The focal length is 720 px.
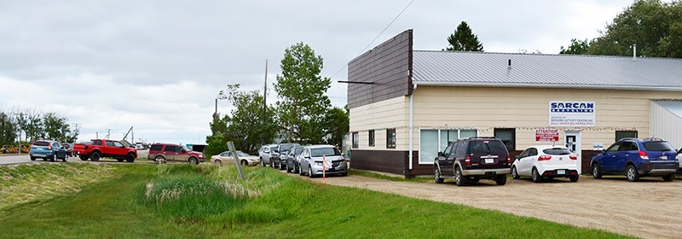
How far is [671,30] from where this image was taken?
51.0m

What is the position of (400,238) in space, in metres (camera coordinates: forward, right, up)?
(12.89, 1.06, -2.12)

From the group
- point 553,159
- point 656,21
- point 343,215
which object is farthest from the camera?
point 656,21

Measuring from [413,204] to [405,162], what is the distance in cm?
1451

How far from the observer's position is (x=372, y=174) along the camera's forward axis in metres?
34.5

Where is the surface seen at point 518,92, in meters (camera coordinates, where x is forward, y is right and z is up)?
(31.48, 7.76, 1.17)

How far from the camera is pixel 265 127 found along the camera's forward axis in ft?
216

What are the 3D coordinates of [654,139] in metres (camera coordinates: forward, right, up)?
(26.95, 11.70, -0.75)

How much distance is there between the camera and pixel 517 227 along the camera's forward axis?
1179 centimetres

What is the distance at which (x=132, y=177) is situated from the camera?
39969 mm

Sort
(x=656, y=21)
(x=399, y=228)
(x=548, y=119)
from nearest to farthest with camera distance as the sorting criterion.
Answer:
1. (x=399, y=228)
2. (x=548, y=119)
3. (x=656, y=21)

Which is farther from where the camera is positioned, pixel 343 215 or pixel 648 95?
pixel 648 95

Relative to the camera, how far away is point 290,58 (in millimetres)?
60375

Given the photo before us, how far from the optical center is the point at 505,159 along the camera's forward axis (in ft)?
81.7

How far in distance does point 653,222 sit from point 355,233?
220 inches

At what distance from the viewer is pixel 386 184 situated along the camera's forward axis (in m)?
26.7

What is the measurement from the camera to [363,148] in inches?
1531

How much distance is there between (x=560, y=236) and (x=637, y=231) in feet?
5.18

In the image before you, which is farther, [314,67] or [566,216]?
[314,67]

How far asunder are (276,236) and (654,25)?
154 ft

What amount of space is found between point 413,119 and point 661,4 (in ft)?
108

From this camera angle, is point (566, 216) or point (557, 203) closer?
point (566, 216)

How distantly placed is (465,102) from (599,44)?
33621 millimetres
